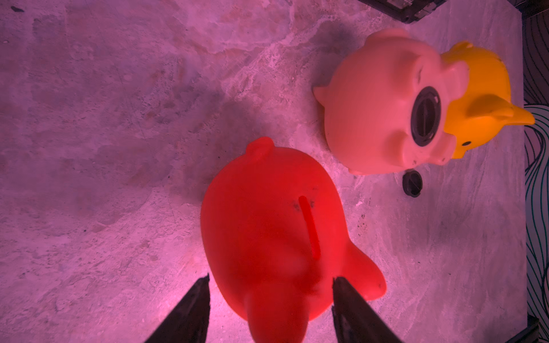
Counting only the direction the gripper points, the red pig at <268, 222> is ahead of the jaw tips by 2.0 cm.
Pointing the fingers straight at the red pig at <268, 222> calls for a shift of 0.1 cm to the left and 2.0 cm up.
